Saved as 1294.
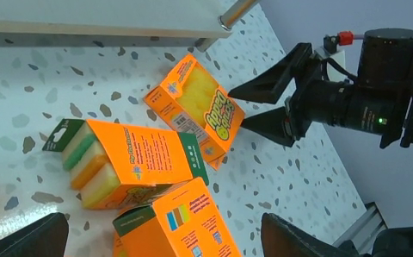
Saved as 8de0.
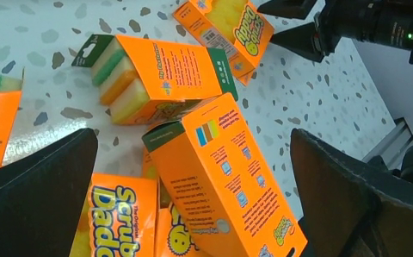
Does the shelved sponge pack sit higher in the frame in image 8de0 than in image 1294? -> yes
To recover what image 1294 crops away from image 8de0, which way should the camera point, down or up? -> down
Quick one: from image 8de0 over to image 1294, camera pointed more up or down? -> up
